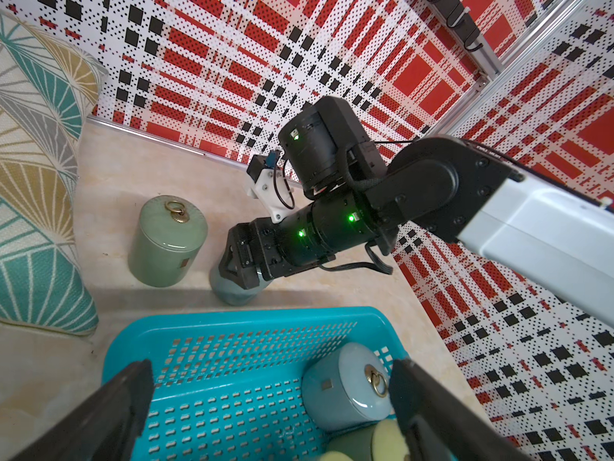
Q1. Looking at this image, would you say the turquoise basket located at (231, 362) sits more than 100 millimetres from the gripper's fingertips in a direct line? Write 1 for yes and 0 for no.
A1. 1

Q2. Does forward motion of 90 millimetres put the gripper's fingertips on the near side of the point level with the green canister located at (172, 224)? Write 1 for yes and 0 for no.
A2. 1

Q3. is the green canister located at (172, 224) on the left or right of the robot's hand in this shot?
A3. left

